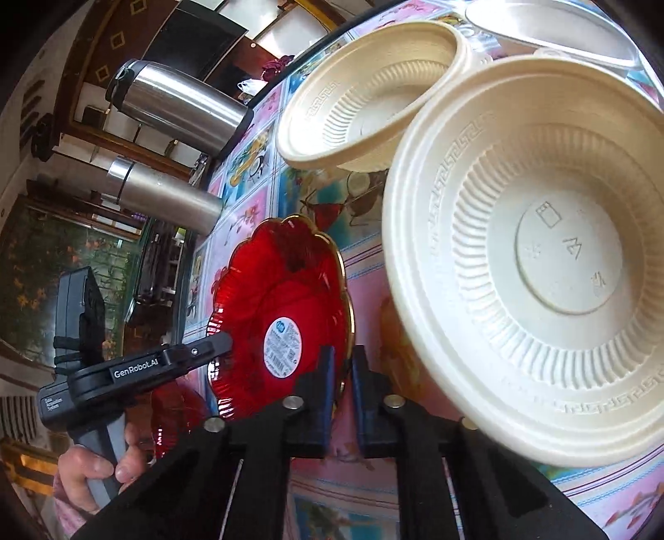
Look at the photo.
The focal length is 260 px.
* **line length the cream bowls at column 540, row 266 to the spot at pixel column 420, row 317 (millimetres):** 66
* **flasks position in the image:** column 174, row 104
